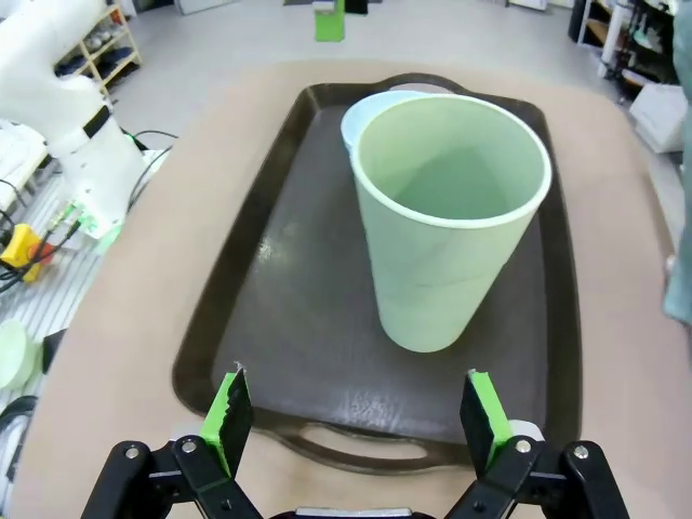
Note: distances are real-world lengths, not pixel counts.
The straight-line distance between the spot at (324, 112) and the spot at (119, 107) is 2.550 m.
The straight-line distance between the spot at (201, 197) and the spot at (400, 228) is 0.301 m.
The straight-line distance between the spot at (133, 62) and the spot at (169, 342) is 3.396 m.
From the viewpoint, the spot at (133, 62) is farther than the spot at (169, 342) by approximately 2.329 m.
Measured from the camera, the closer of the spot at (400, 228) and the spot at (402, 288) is the spot at (400, 228).
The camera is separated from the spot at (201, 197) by 0.388 m.
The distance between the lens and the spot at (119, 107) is 2.215 m.
